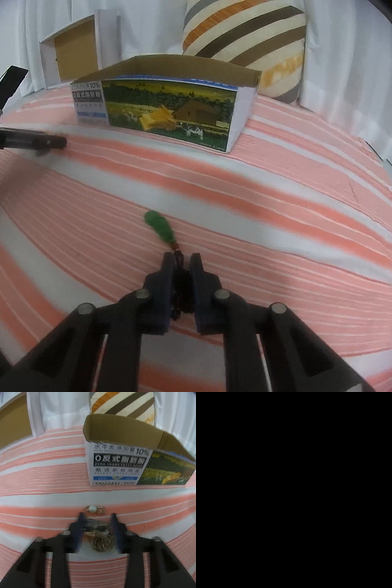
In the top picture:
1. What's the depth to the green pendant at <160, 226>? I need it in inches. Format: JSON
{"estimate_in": 5.5}
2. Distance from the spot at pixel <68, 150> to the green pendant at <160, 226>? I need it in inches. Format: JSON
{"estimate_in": 7.3}
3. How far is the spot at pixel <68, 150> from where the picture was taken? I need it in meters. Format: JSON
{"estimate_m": 0.209}
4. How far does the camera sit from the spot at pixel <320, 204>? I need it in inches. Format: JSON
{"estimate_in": 7.1}
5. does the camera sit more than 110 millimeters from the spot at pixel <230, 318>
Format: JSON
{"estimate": false}
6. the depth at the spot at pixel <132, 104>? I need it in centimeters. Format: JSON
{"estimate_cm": 21.2}
